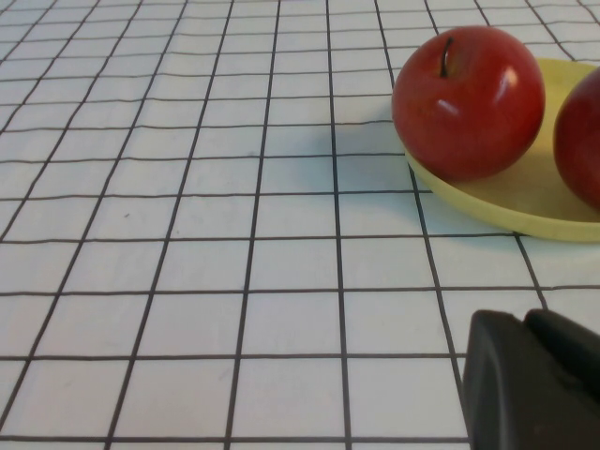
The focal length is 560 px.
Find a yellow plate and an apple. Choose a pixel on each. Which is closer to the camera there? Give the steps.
Yellow plate: pixel (526, 199), depth ≈ 32.4 cm
Apple: pixel (470, 94), depth ≈ 29.1 cm
Comparison: 29.1 < 32.4
Closer: apple
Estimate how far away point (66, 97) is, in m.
0.455
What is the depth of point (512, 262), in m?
0.291
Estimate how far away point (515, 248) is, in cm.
29.8
